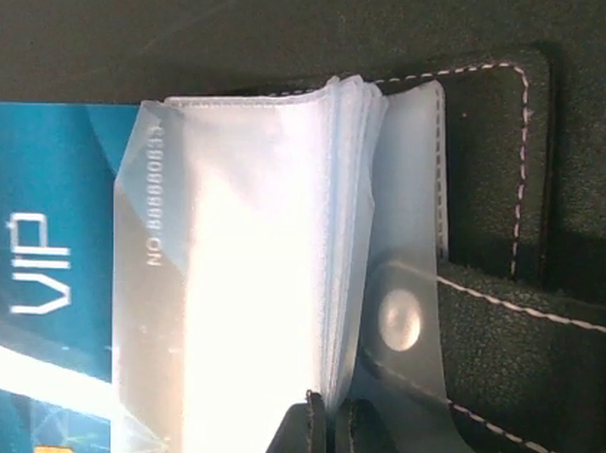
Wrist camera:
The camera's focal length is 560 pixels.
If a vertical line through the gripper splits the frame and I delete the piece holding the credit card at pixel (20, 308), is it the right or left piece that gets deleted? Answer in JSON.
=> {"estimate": "left"}
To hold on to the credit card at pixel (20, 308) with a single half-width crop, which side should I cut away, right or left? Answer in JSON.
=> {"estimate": "right"}
